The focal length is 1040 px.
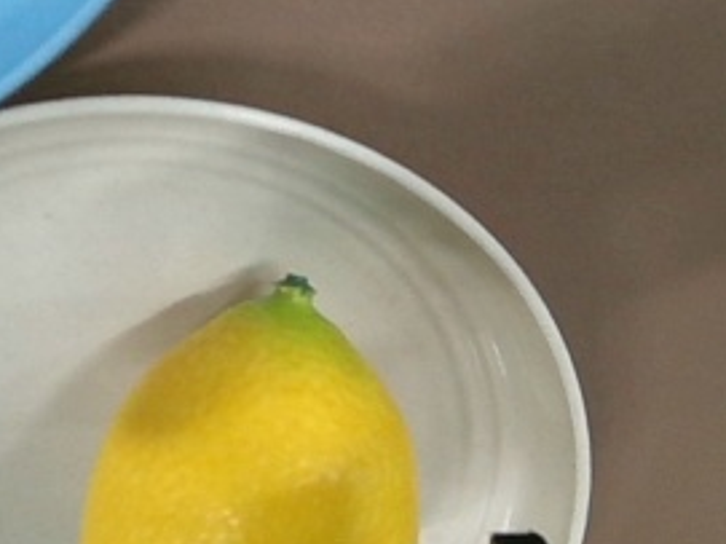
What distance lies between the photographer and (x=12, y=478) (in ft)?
0.771

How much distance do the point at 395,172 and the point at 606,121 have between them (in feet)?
0.187

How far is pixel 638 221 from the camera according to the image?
0.788 ft

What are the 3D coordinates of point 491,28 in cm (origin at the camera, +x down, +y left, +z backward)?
(-4.9, -2.6, -20.9)

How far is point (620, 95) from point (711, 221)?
4.2cm

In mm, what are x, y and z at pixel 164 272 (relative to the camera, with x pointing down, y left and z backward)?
(0, 41, -213)

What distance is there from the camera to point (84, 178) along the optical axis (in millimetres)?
197

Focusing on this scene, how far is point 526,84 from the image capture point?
0.217 m

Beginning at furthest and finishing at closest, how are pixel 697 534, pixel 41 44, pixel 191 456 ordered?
1. pixel 697 534
2. pixel 191 456
3. pixel 41 44

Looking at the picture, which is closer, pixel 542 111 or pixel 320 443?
pixel 320 443

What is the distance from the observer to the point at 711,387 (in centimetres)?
27.1

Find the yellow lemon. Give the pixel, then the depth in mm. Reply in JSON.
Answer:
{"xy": [255, 523], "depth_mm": 191}

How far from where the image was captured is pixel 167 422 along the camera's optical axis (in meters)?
0.201

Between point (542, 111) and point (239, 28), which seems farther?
point (542, 111)

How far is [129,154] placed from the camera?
0.640 feet

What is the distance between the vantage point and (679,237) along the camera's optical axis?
0.245 m

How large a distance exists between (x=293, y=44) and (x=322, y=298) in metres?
0.055

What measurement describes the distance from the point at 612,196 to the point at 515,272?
0.039m
